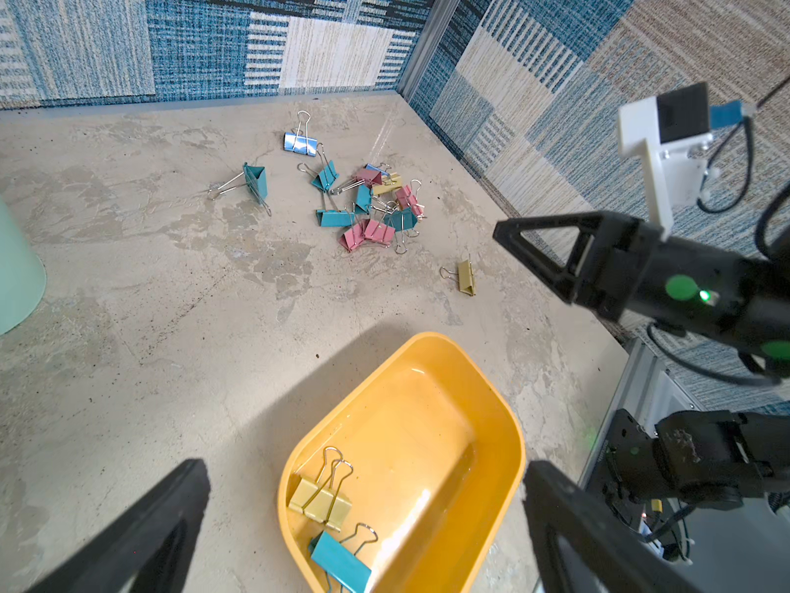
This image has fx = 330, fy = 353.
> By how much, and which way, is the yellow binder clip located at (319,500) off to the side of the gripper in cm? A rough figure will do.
left by 4
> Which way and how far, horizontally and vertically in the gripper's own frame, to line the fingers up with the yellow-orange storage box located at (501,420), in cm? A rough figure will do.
right by 14, then down by 20
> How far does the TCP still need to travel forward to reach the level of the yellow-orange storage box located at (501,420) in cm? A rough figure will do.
20
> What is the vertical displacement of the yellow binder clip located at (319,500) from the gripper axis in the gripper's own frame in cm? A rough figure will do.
down by 20
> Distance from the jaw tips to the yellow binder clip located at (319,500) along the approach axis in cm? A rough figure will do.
12
